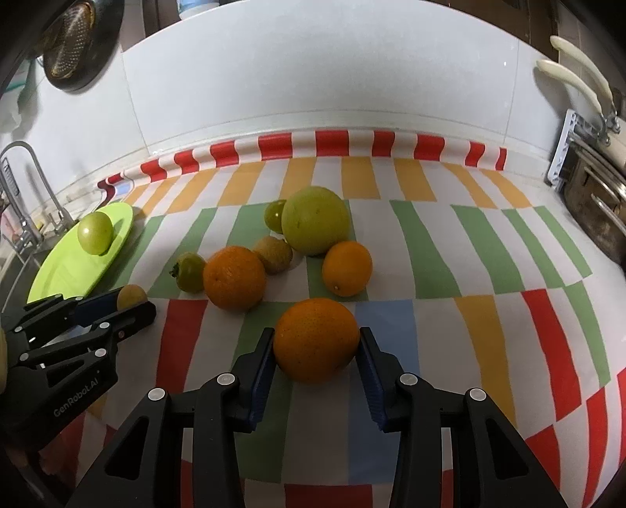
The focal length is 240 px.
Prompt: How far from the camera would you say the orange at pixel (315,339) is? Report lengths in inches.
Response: Roughly 3.7 inches.

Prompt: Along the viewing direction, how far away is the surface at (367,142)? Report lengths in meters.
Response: Roughly 0.277 meters.

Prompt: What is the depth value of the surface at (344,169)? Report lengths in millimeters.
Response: Roughly 273 millimeters.

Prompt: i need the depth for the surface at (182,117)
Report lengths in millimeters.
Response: Roughly 263 millimeters.

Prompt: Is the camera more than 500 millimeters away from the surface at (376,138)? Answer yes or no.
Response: No.

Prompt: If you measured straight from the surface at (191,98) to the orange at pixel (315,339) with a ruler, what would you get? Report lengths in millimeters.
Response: Roughly 353 millimeters.

